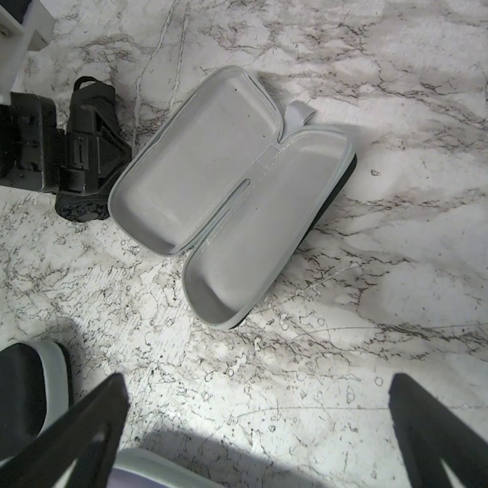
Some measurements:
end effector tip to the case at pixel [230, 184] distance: 21cm
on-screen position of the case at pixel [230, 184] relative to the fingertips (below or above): above
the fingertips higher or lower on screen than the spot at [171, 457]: higher
